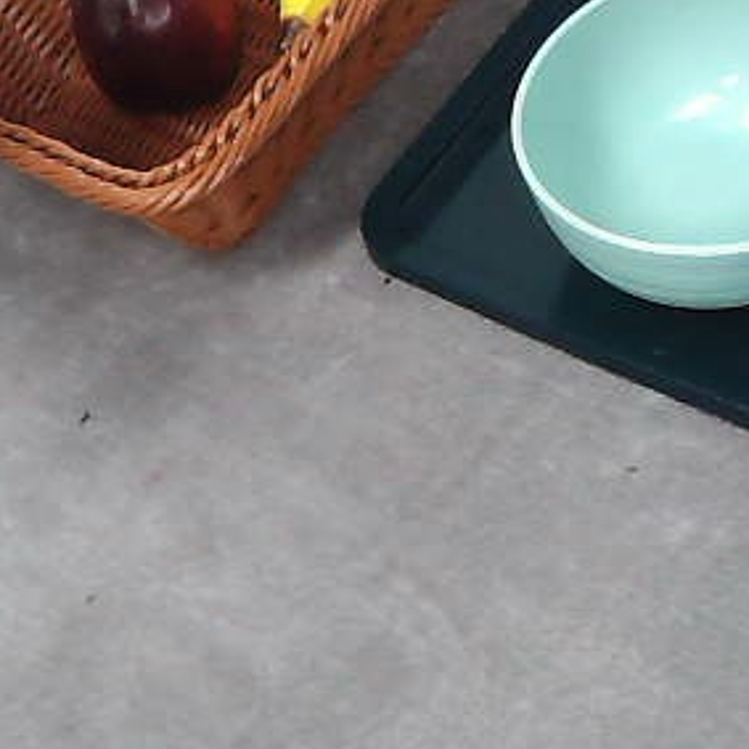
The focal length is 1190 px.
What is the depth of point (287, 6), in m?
0.450
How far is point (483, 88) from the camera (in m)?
0.458
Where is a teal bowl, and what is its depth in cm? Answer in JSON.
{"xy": [731, 120], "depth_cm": 40.1}
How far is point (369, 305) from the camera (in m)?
0.428
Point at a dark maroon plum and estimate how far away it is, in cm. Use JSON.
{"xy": [154, 17], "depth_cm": 45.5}
